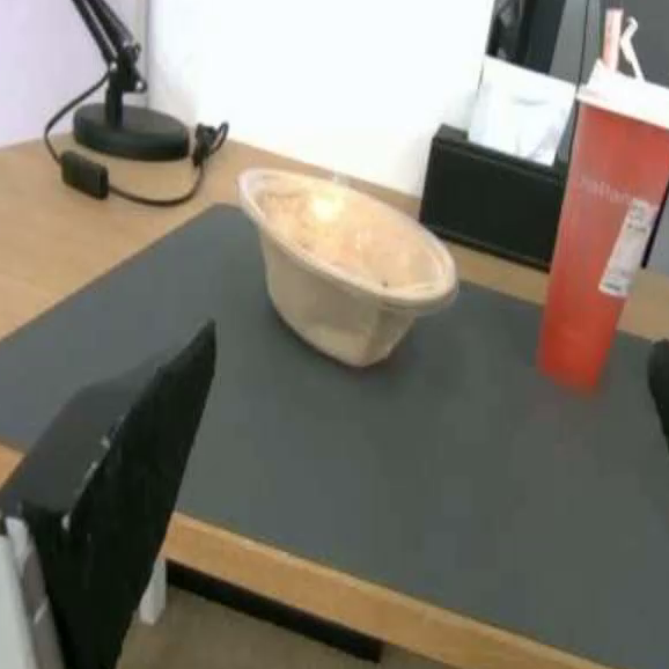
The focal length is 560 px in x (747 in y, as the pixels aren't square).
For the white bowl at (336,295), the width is 153 mm.
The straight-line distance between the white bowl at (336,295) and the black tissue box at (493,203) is 383 mm.
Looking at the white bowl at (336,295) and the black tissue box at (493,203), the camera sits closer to the white bowl.
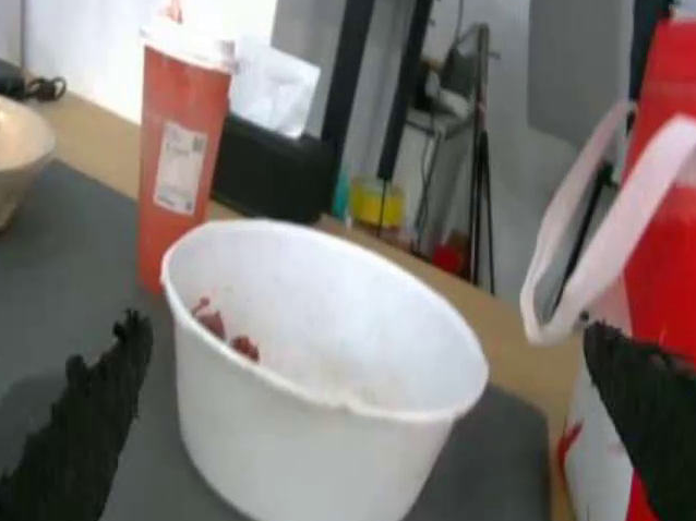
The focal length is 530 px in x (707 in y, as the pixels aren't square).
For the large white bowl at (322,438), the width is 186 mm.
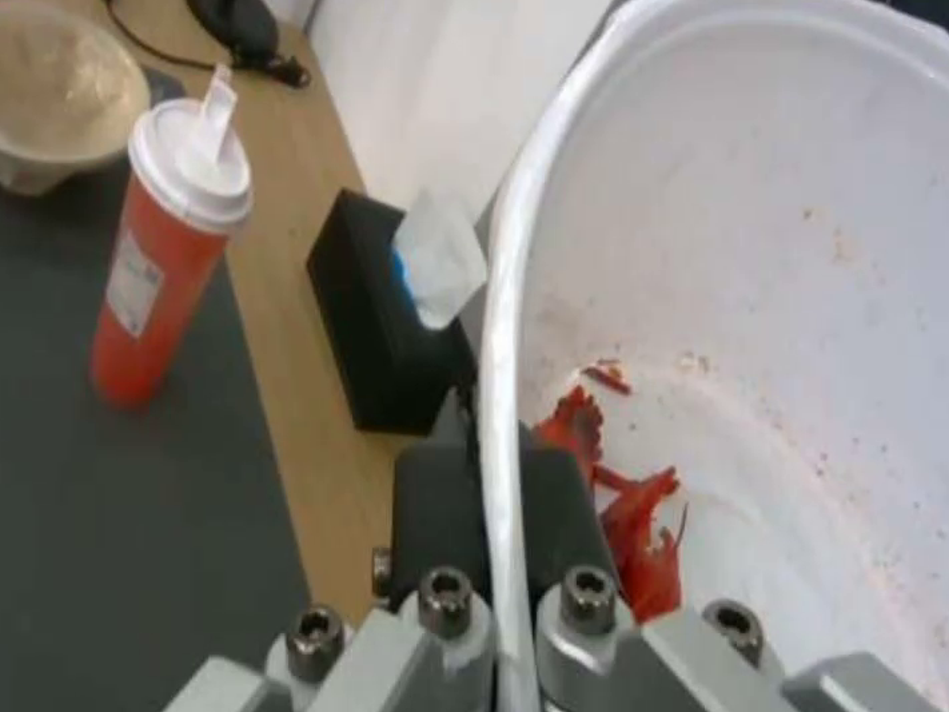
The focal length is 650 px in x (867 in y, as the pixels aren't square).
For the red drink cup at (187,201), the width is 76 mm.
